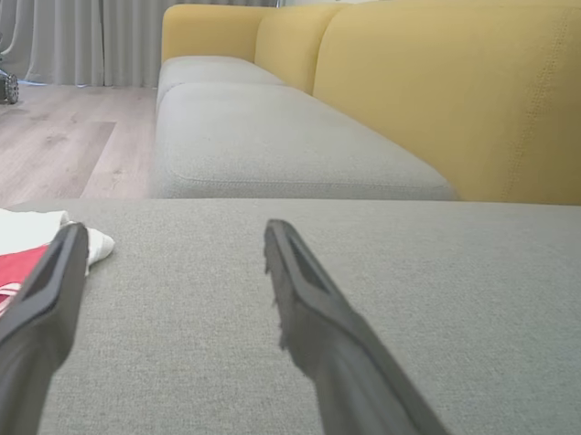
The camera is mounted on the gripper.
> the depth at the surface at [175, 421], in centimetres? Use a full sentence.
The distance from the camera to the surface at [175, 421] is 28.5 centimetres.
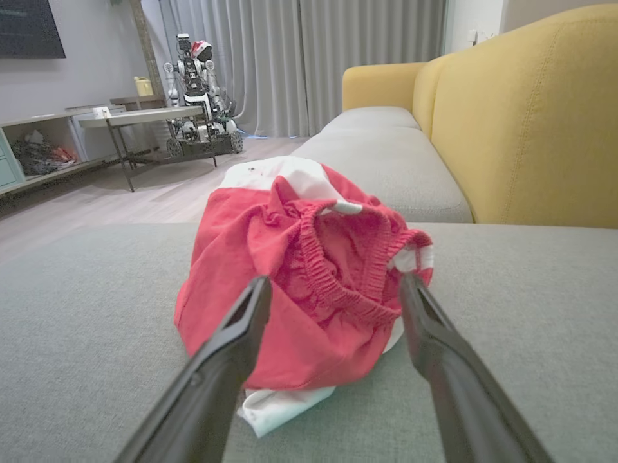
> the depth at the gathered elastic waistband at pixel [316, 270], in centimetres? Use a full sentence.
The distance from the camera to the gathered elastic waistband at pixel [316, 270] is 19.0 centimetres.
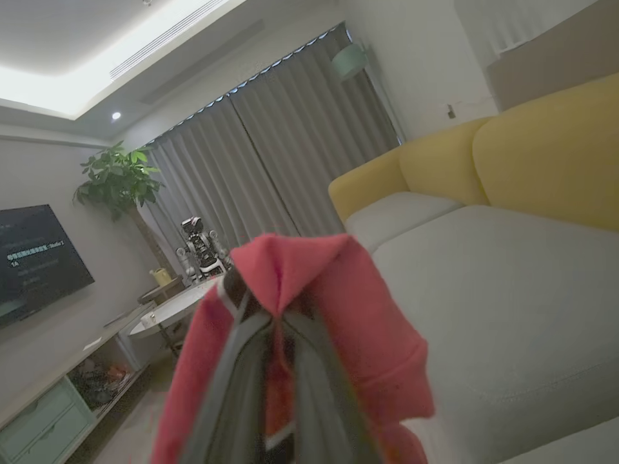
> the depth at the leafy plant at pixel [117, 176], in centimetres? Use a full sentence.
The distance from the camera to the leafy plant at pixel [117, 176] is 268.7 centimetres.
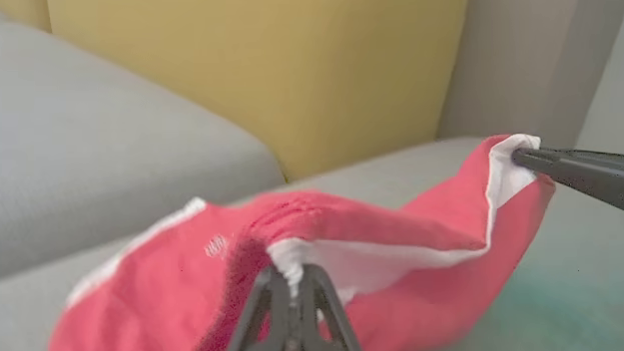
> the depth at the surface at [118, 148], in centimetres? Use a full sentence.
The distance from the camera to the surface at [118, 148] is 58.8 centimetres.
